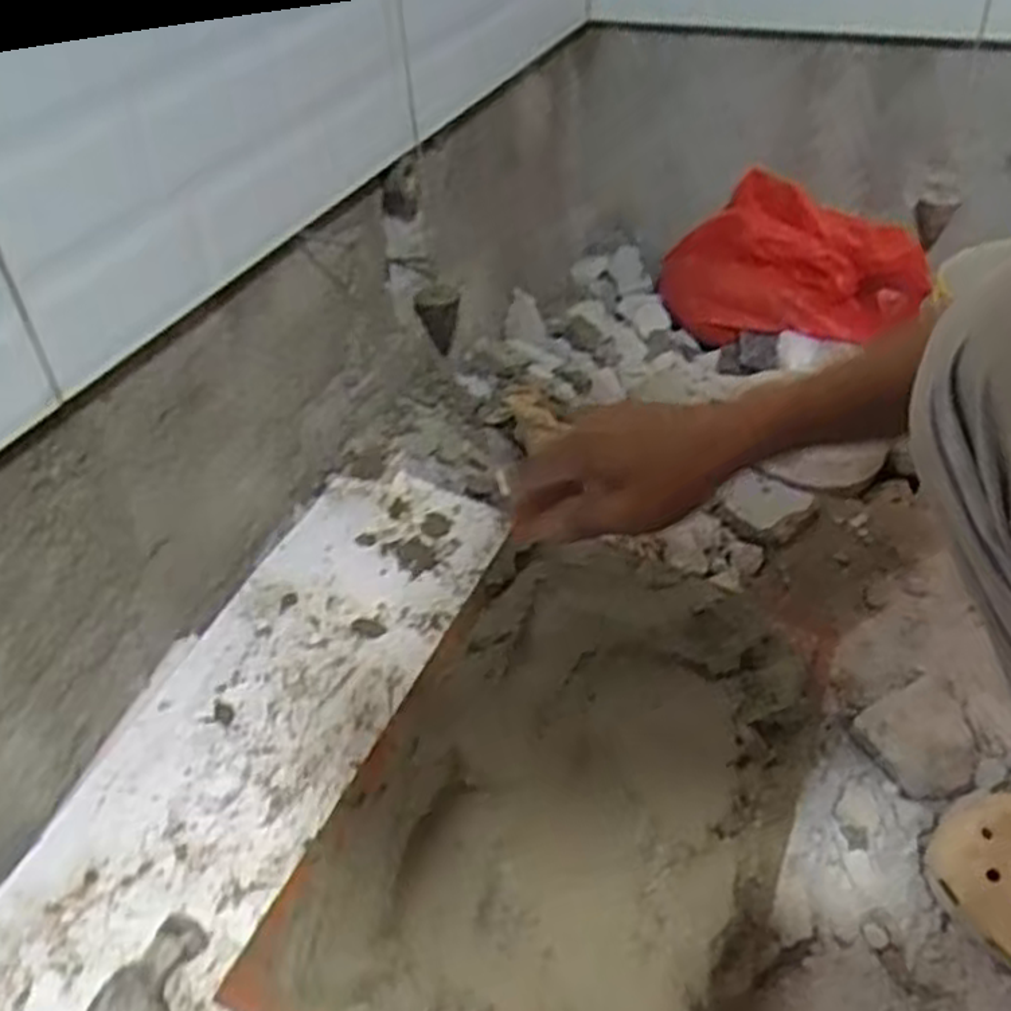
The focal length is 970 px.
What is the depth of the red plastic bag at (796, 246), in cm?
103.5
